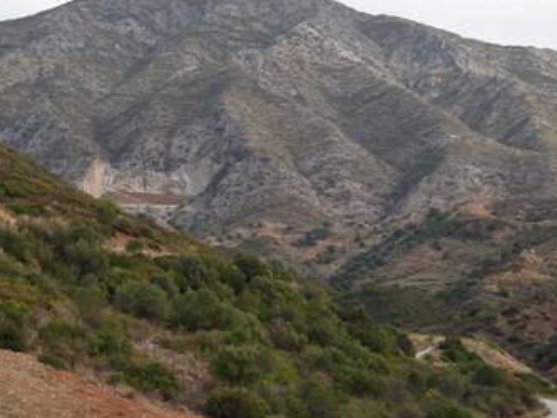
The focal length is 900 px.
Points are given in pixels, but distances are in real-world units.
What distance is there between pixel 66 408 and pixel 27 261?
596 inches

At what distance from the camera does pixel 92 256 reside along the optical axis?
113 feet

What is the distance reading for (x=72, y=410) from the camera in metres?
17.8

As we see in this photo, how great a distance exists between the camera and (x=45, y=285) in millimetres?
29311

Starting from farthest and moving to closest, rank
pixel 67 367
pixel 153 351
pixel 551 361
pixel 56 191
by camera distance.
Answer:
pixel 551 361 > pixel 56 191 > pixel 153 351 > pixel 67 367

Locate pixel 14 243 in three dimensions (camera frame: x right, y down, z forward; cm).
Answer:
(-967, 125, 3279)

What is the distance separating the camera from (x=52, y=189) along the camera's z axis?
1840 inches

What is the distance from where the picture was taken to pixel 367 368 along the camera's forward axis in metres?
36.9

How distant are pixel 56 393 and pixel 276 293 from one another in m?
23.5

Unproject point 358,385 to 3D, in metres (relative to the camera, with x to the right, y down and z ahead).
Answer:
(2.93, 6.45, 33.06)

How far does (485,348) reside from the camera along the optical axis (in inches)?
2710

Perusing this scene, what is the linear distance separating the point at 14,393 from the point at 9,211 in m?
22.0

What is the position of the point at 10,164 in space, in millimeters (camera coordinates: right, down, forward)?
(-14563, -2412, 48638)

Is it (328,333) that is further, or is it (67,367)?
(328,333)

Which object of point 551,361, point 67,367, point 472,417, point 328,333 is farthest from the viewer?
point 551,361

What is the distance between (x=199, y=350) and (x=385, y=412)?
6.71m

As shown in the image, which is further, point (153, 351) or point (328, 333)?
point (328, 333)

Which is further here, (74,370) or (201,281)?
(201,281)

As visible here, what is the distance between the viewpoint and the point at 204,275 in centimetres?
3789

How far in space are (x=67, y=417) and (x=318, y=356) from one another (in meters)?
17.4

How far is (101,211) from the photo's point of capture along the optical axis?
151 feet

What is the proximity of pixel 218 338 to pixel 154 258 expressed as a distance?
11.0 metres

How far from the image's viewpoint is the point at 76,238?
3667cm
